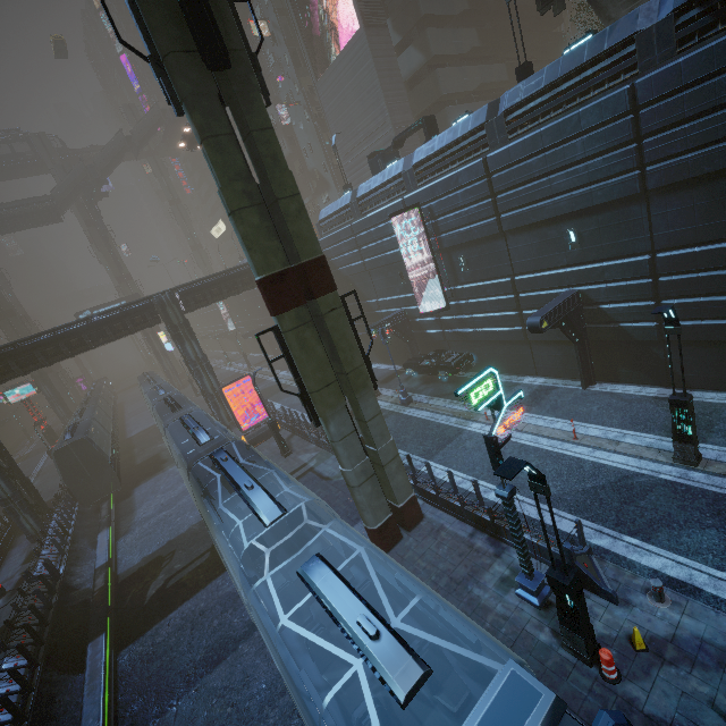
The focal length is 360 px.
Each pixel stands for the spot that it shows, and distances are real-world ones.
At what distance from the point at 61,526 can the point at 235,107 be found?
26348 millimetres

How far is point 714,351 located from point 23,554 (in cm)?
3826

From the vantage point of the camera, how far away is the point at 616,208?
14430mm

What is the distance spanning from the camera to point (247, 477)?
34.2ft

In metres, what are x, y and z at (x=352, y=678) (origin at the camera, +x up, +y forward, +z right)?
(-6.01, 6.91, -0.21)

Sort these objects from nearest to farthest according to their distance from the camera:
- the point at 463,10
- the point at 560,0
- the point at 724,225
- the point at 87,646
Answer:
the point at 724,225 → the point at 87,646 → the point at 560,0 → the point at 463,10

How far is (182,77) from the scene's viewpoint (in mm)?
8570

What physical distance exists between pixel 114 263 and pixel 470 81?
55817 millimetres

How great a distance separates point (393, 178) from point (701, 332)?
57.9 ft

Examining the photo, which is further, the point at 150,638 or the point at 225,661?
the point at 150,638

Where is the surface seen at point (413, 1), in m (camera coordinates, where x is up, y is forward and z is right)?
(30.17, 30.31, 4.22)

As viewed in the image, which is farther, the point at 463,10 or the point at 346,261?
the point at 463,10

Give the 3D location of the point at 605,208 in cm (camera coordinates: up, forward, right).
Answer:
(628, 1472, 982)

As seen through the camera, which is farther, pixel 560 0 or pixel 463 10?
pixel 463 10

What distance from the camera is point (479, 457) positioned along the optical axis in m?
16.0

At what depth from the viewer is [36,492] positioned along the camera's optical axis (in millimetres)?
25656

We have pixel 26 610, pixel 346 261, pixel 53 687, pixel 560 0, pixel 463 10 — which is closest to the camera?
pixel 53 687

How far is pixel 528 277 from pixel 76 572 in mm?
28716

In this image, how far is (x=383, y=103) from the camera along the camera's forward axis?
33.4 meters

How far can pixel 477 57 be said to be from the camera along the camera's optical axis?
3584cm

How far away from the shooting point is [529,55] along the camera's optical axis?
41219mm

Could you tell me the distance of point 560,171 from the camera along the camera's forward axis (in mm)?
15219

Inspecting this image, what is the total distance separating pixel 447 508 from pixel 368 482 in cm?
353
